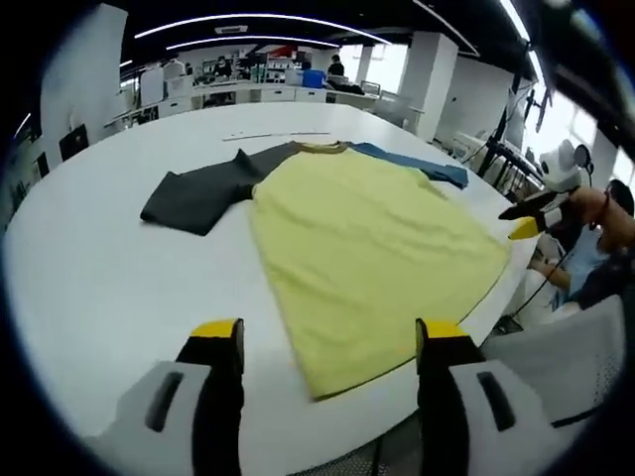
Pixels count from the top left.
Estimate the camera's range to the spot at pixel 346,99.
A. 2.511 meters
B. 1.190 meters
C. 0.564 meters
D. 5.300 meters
A
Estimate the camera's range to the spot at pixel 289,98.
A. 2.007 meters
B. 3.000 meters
A
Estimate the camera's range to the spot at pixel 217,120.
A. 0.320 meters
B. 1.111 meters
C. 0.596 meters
C
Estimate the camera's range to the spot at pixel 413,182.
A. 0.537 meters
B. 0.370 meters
B
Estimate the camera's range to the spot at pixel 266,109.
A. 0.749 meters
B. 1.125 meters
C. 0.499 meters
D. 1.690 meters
A
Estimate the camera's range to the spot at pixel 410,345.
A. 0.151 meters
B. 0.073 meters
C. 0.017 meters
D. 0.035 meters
A
